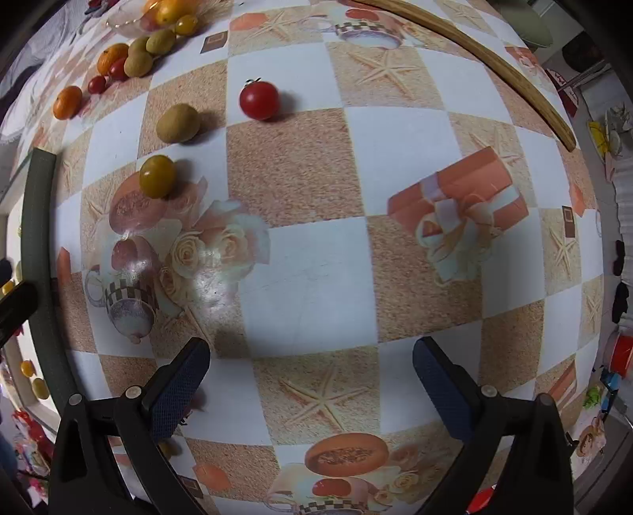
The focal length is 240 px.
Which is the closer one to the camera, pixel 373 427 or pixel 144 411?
pixel 144 411

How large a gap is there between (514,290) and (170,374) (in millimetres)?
186

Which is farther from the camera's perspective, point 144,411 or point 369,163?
point 369,163

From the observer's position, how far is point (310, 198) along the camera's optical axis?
0.114 meters

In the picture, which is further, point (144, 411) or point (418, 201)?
point (418, 201)

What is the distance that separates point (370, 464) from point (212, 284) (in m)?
0.148

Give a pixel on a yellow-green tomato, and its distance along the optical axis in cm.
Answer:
(157, 175), 10.0 cm

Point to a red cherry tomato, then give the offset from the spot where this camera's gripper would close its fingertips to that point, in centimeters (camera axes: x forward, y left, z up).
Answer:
(259, 100), offset (-3.3, 2.6, 12.0)

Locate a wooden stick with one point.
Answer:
(474, 46)

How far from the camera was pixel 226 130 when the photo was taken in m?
0.114

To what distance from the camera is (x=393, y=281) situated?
114 mm

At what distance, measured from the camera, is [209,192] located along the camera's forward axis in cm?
11.6

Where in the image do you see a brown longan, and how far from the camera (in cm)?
(177, 123), 9.5 cm

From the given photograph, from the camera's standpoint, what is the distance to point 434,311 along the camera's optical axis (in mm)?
114

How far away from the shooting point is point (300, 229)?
11.5cm

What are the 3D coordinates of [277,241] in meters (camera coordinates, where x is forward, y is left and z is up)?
(0.115, 0.016, 0.014)

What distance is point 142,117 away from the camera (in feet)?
0.376

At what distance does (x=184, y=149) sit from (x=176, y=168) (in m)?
0.013

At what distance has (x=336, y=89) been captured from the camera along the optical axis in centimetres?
11.1

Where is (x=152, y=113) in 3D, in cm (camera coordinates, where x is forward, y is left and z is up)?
(11.4, 10.9, 10.8)

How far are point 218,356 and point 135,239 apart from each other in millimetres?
85
